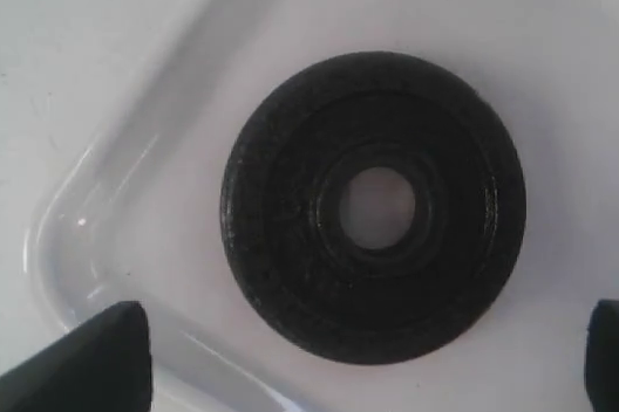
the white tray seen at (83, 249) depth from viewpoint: 17.0cm
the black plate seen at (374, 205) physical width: 9.3cm
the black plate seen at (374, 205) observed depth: 18.2cm
